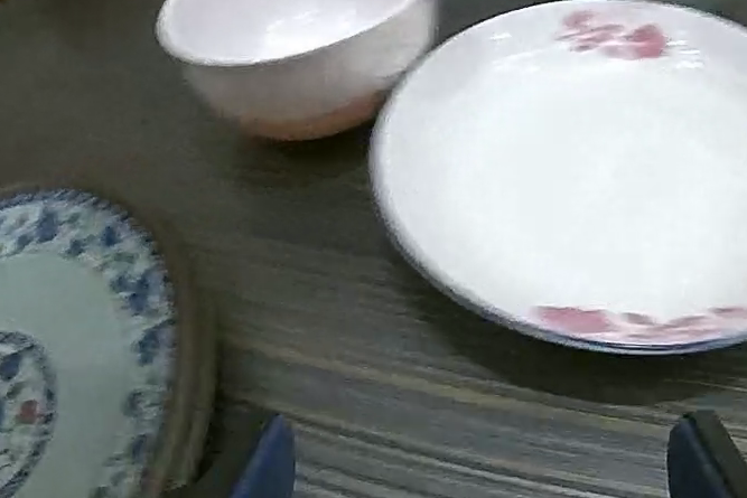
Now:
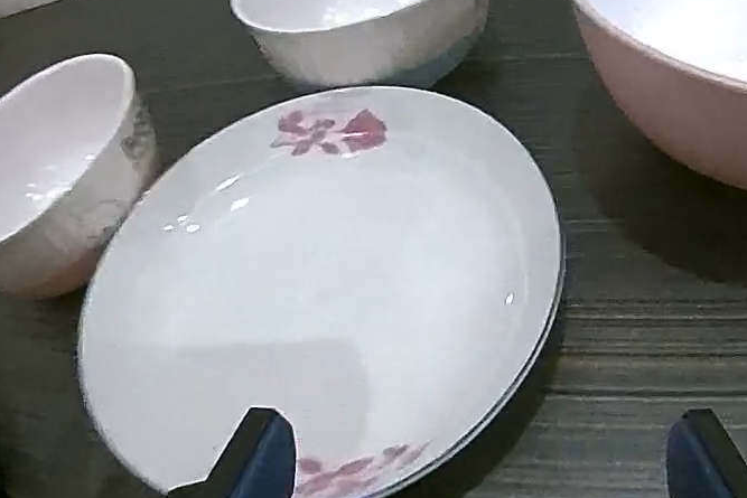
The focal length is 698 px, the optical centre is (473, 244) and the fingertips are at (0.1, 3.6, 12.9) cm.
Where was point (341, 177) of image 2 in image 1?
[629, 76]
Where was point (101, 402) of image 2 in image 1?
[412, 231]
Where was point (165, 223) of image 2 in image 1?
[452, 83]
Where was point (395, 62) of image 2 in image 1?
out of view
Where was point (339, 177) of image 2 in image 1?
[628, 76]
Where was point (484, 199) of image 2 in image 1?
out of view
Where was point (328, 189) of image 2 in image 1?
[618, 84]
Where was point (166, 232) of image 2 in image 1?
[453, 91]
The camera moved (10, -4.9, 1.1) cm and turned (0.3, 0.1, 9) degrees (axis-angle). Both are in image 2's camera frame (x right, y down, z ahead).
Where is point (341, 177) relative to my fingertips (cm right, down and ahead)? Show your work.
Same point in image 1: (629, 76)
Lens distortion: small
With the camera's turn undone = (629, 76) rotated by (-0.3, -0.1, -9) degrees = (600, 58)
Shift in x = 600 - 341 = 259 px
Pixels from centre = 600 - 473 = 127 px
Depth = (focal length * move right - pixels from centre * move ahead) / shift = (698 * 10 - 127 * 1.1) / 259 = (6980 - 139.7) / 259 = 6840.3 / 259 = 26.4 cm
Right of the camera = (x - centre x) * depth / focal length = (341 - 473) * 26.4 / 698 = -5.0 cm
Down from the camera = (y - centre y) * depth / focal length = (177 - 244) * 26.4 / 698 = -2.5 cm
From the fingertips = (right, down, depth) - fingertips = (-5.0, -2.5, 26.4) - (0.1, 3.6, 12.9) = (-5.1, -6.1, 13.5) cm
Between the fingers? no
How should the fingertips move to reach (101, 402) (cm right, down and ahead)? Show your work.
Same point in image 1: (412, 231)
Lens distortion: too large to triangulate
Depth: about 19.5 cm
Right of the camera: about -11.9 cm
Down from the camera: about 5.0 cm
From the fingertips = (right, down, depth) - fingertips = (-11.9, 5.0, 19.5) - (0.1, 3.6, 12.9) = (-12.0, 1.4, 6.6) cm
Between the fingers? no
